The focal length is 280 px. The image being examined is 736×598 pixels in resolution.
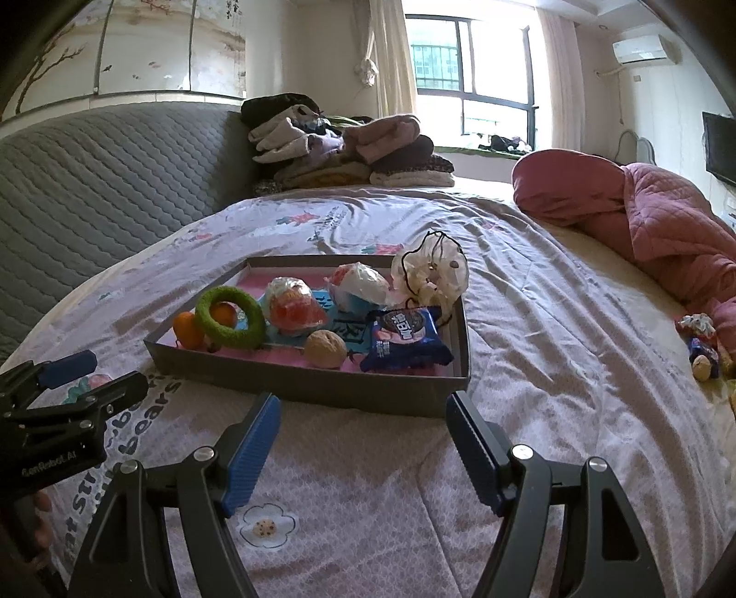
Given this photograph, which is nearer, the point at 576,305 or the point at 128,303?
the point at 576,305

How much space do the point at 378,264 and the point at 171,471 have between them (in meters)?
0.34

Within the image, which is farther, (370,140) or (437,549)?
(370,140)

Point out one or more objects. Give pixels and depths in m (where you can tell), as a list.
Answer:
- white mesh bag (435,272)
- pink quilt (644,216)
- green ring (229,316)
- blue biscuit pack (405,338): 0.209 m
- grey box tray (295,384): 0.193 m
- walnut (325,348): 0.212 m

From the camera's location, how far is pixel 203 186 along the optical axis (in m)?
0.92

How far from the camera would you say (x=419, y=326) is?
0.22 m

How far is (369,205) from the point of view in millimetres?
713

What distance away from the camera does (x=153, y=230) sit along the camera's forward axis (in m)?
0.71

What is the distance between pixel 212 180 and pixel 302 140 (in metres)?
0.46

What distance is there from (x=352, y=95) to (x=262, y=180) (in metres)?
1.69

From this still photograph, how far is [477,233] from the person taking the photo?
50.3 cm

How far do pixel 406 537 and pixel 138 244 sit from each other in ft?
3.23

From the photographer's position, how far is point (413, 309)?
23.7 centimetres

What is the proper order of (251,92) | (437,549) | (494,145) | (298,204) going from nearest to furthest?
(437,549), (298,204), (251,92), (494,145)

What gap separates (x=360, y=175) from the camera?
1.18 meters

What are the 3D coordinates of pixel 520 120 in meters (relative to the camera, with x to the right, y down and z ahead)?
(1.861, -2.420, 2.369)

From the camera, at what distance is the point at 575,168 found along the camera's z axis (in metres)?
0.54

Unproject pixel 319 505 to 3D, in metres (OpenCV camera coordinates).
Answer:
(-0.026, 0.103, 0.133)
